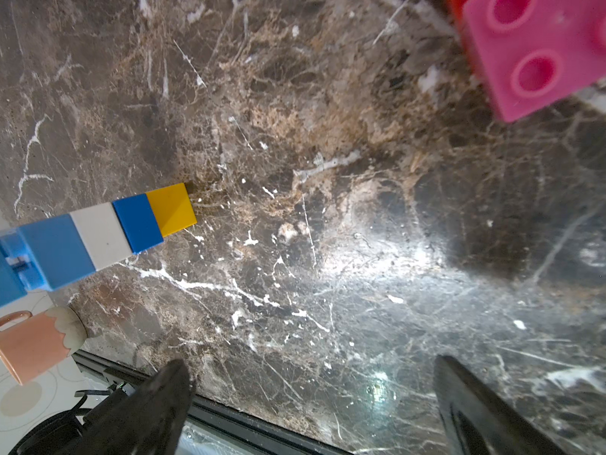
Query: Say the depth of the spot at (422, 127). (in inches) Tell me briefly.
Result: Roughly 4.4 inches from the viewpoint.
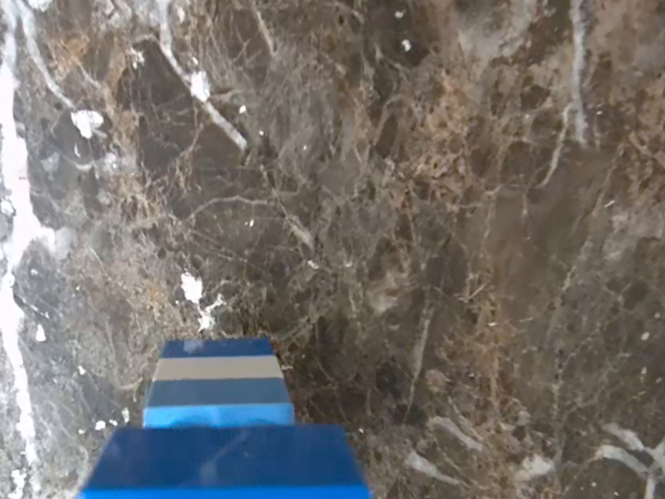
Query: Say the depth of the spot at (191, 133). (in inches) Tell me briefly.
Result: Roughly 8.2 inches from the viewpoint.
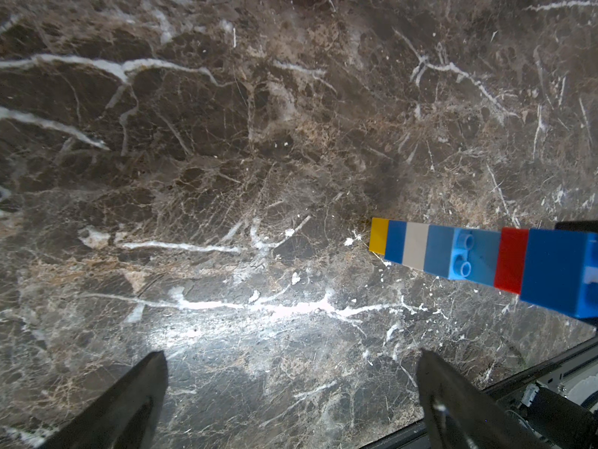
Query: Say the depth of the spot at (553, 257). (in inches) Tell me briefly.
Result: Roughly 4.3 inches from the viewpoint.
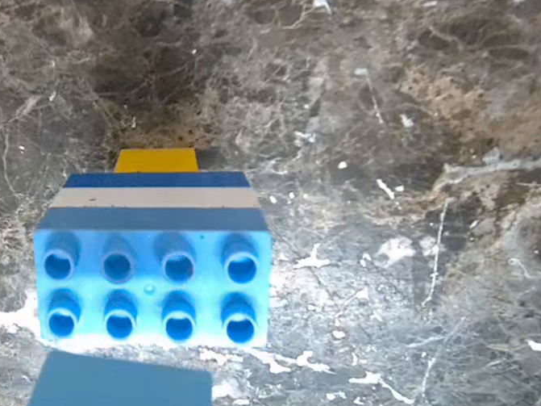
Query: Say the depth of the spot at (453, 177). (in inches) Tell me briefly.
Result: Roughly 10.2 inches from the viewpoint.
